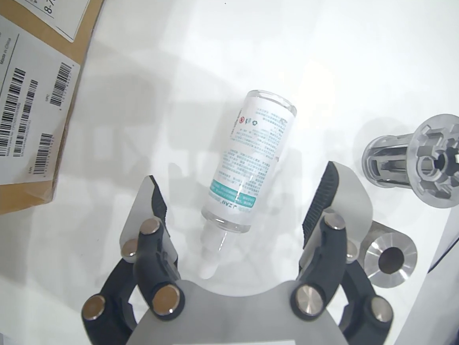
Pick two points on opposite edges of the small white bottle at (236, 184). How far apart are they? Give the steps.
Physical size ≈ 4.0 cm
Edges: (214, 176), (265, 196)
Size in pixels = √((265 − 214)² + (196 − 176)²) = 55 px
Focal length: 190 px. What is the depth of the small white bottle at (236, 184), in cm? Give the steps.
Depth = focal length × physical size / size in pixels = 190 × 4.0 / 55 = 13.8 cm
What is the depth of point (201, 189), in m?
0.168
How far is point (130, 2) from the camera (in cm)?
15.7
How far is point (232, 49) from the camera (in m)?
0.161
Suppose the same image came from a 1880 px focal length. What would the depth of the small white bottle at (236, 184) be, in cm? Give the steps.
Depth = focal length × physical size / size in pixels = 1880 × 4.0 / 55 = 136.7 cm
